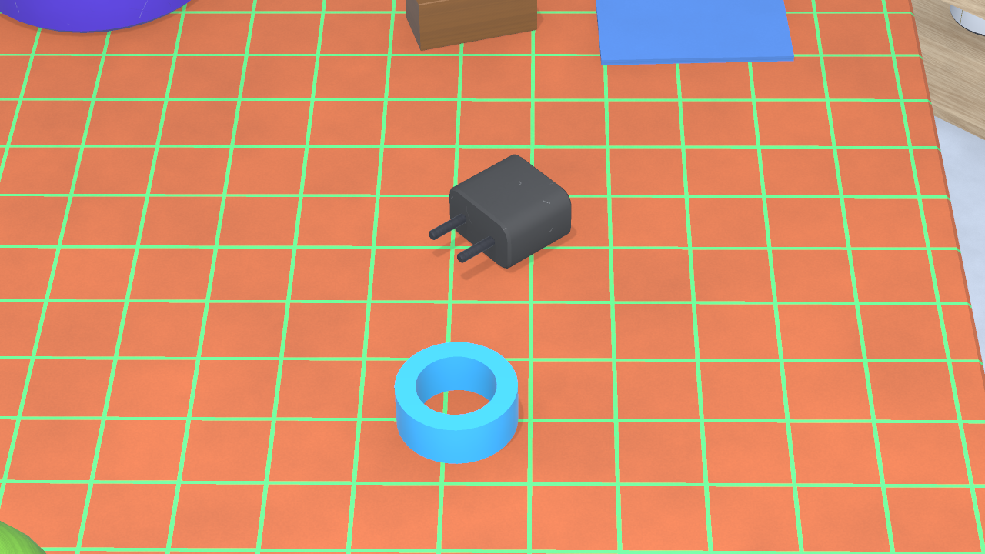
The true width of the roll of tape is 47 mm.
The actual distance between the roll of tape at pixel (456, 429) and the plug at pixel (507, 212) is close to 121 mm.
